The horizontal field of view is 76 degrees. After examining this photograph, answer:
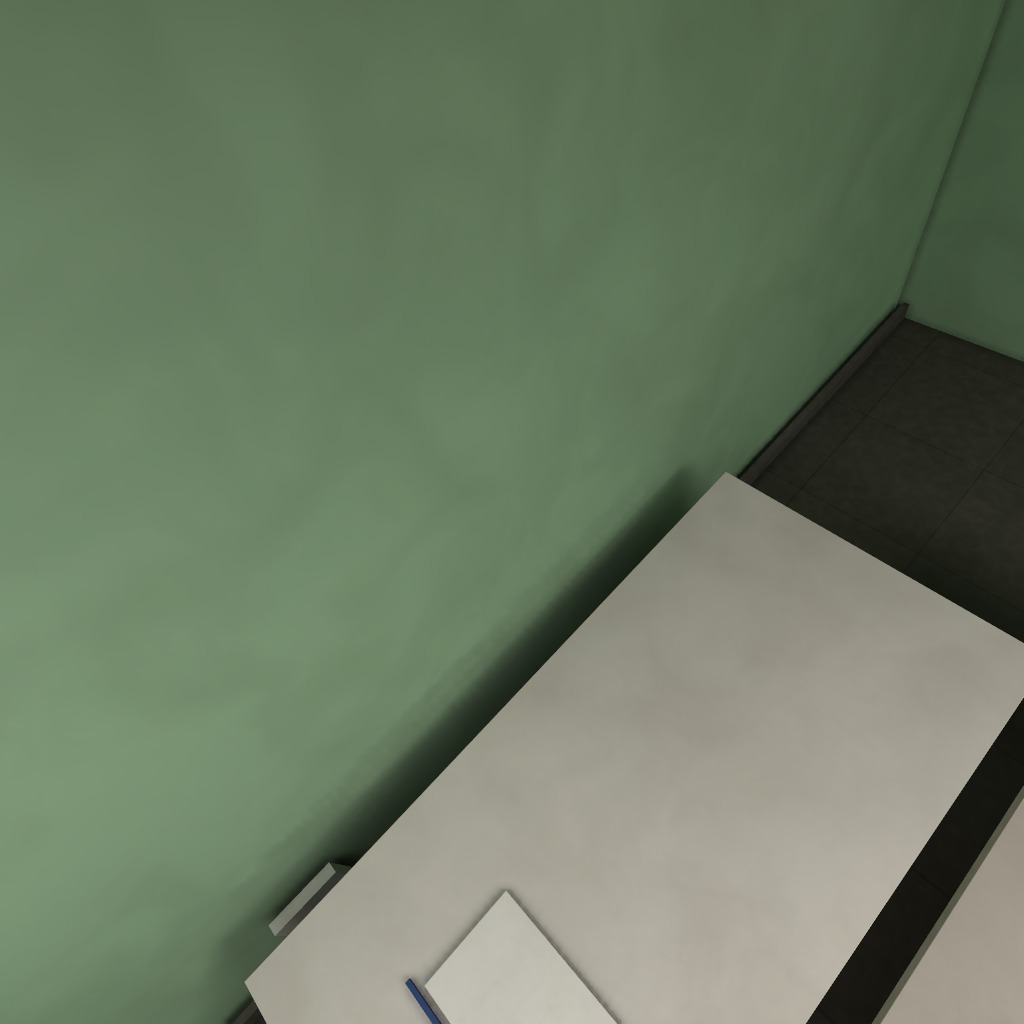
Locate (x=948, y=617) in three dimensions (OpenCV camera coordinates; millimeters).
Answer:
(1280, 309, 1902)

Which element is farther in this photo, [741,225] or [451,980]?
[741,225]

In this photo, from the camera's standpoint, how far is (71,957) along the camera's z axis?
4.937 ft

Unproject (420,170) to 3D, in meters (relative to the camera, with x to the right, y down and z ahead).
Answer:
(-0.148, -0.554, 1.052)

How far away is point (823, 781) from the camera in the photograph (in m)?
1.743

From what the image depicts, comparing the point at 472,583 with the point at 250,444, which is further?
the point at 472,583

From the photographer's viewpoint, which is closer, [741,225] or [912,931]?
[741,225]

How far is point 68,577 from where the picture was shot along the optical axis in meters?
1.001

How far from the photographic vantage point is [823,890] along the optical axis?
1.616 m

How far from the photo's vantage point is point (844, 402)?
326.2cm

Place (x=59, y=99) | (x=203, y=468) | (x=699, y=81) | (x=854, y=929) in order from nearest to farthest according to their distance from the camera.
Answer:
(x=59, y=99) < (x=203, y=468) < (x=699, y=81) < (x=854, y=929)

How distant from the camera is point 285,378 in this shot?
1082mm

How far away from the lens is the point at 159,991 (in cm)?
187.1

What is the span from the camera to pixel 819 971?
153.4cm

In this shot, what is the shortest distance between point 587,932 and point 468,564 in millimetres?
997

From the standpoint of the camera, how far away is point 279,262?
96.9 cm

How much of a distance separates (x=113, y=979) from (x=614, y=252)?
2219mm

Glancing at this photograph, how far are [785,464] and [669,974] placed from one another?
7.441 feet

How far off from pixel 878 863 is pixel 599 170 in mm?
1770

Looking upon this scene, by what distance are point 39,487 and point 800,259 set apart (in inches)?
91.63

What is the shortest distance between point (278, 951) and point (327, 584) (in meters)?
1.136

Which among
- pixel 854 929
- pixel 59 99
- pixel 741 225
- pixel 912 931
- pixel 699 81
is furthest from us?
pixel 912 931

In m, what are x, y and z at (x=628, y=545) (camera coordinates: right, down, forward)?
(0.465, 0.134, 2.588)
